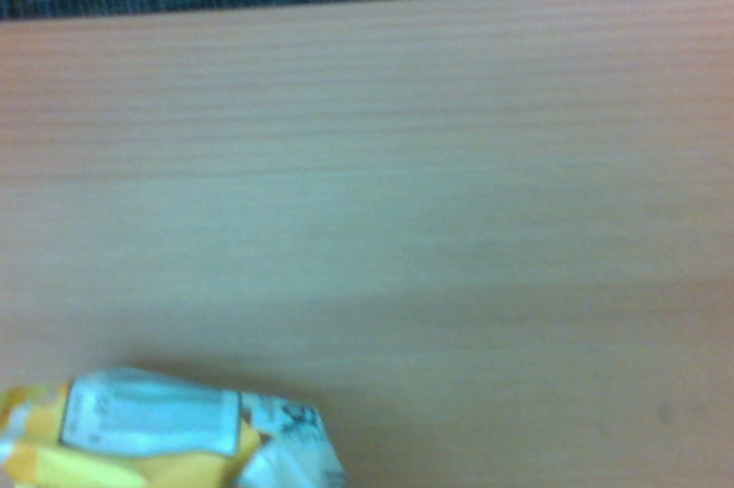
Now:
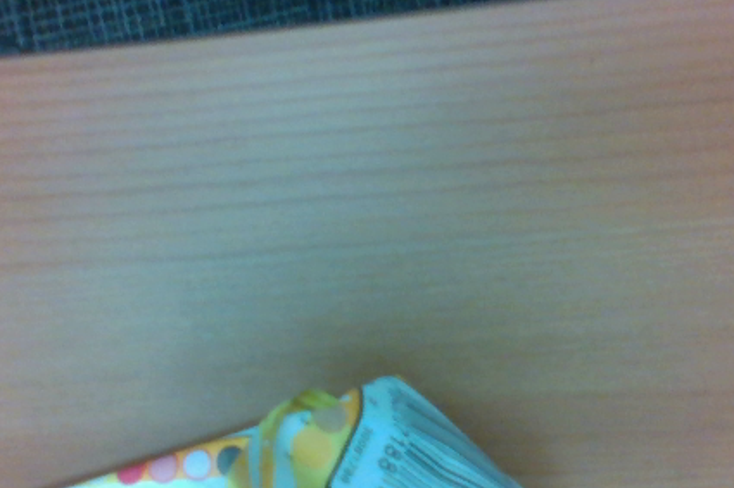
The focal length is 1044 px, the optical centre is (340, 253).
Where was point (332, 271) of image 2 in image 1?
[327, 189]
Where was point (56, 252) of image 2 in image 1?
[114, 168]
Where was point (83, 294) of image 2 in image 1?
[133, 200]
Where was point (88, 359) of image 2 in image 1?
[134, 251]
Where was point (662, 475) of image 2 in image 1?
[570, 349]
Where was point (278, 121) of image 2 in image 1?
[291, 74]
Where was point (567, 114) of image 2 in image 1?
[506, 77]
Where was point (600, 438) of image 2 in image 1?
[524, 321]
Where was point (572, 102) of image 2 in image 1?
[510, 68]
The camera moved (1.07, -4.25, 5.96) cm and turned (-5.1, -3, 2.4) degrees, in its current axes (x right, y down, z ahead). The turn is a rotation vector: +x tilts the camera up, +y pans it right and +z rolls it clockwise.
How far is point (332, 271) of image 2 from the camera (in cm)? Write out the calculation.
In image 1: (327, 189)
Lens distortion: small
With the camera's turn undone = (327, 189) rotated by (5.1, 3, -2.4) degrees = (377, 94)
Parallax in y = 94 − 271 = -177 px
Pixels from centre = 94 − 253 = -159 px
Depth = (focal length × move down − pixels from centre × move ahead) ÷ parallax = (1044 × (-4.25) − (-159) × 5.96) ÷ (-177) = (-4437 − (-947.64)) ÷ (-177) = -3489.36 ÷ (-177) = 19.7 cm
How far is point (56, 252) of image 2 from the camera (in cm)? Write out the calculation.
In image 1: (114, 168)
Lens distortion: small
With the camera's turn undone = (114, 168) rotated by (5.1, 3, -2.4) degrees = (163, 83)
Parallax in y = 83 − 252 = -169 px
Pixels from centre = 83 − 253 = -170 px
Depth = (focal length × move down − pixels from centre × move ahead) ÷ parallax = (1044 × (-4.25) − (-170) × 5.96) ÷ (-169) = (-4437 − (-1013.2)) ÷ (-169) = -3423.8 ÷ (-169) = 20.3 cm
